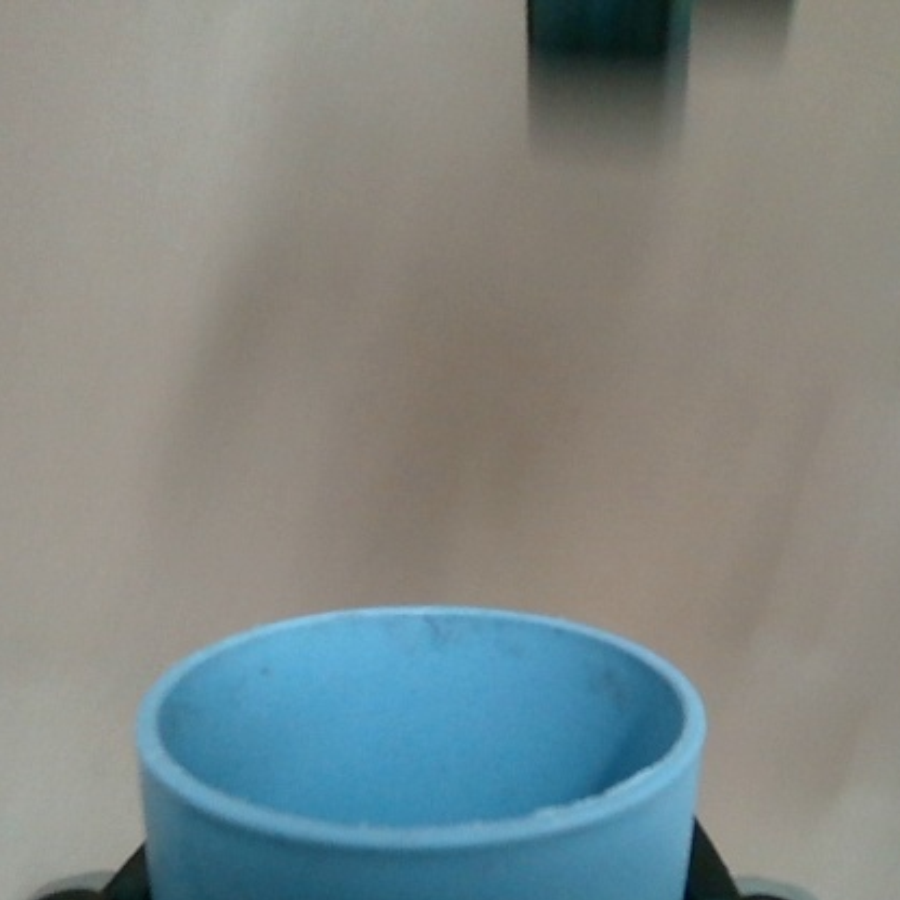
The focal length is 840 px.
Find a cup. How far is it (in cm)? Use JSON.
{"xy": [422, 810], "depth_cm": 15.6}
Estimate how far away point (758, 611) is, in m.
0.561
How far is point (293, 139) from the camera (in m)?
0.460
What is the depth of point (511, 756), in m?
0.153
